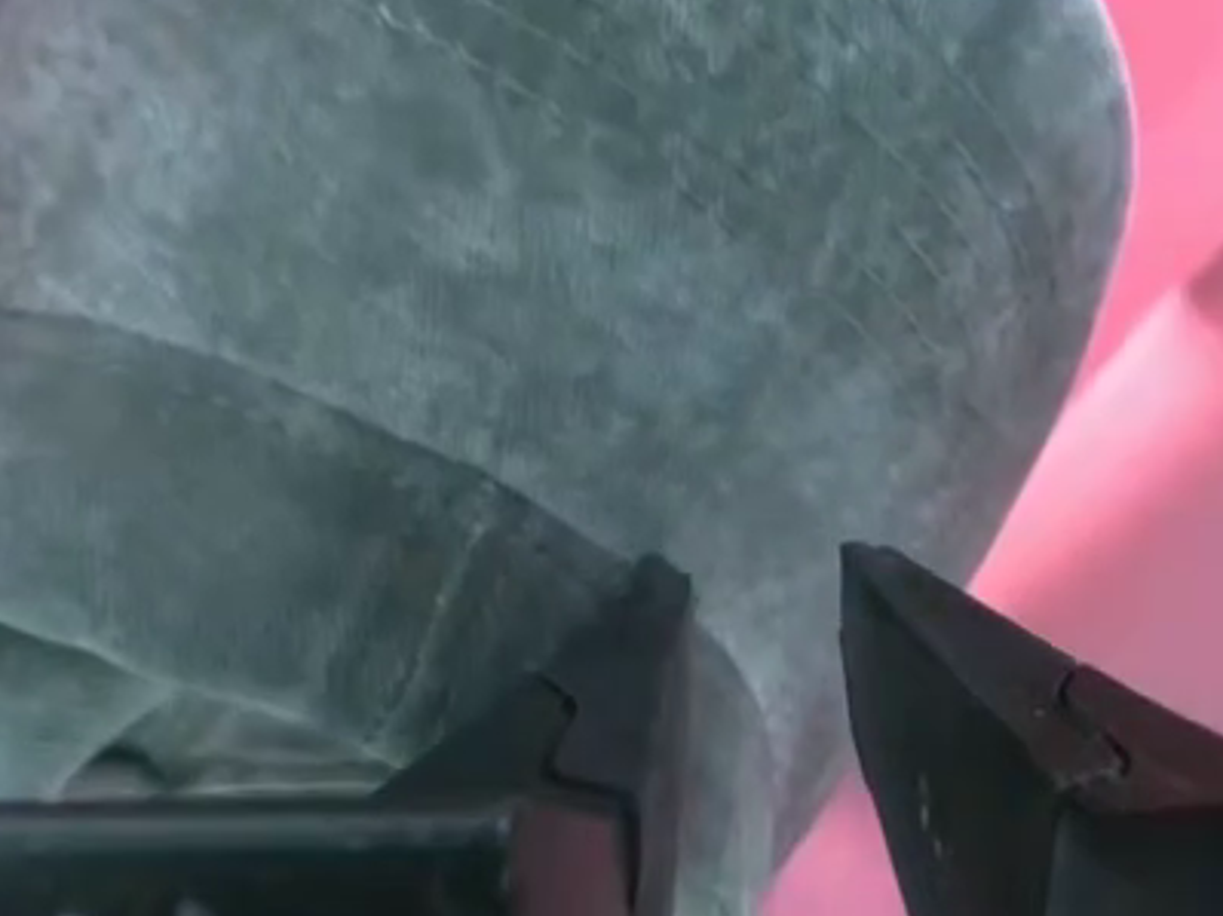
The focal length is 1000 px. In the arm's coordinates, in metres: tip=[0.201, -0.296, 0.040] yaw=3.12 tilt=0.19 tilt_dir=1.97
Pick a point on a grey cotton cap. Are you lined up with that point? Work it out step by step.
Grey cotton cap: pixel (464, 215)
Spot straight below the gripper: (758, 570)
Offset right in the picture ≈ -0.029 m
Offset up in the picture ≈ 0.039 m
Picture right, in the arm's axes = (cos(yaw), sin(yaw)) = (cos(3.12), sin(3.12)) = (-1.000, 0.022)
Picture up, in the arm's axes = (-sin(yaw), cos(yaw)) = (-0.022, -1.000)
Move = offset right · picture right + offset up · picture up = -0.029 · (-1.000, 0.022) + 0.039 · (-0.022, -1.000) = (0.028, -0.040) m
Goal = tip + move = (0.201, -0.296) + (0.028, -0.040) = (0.229, -0.336) m
Distance to move = √(0.028² + (-0.040)²) = 0.049 m
Lined up (within 0.02 m)? 0.049 ≥ 0.02, so no
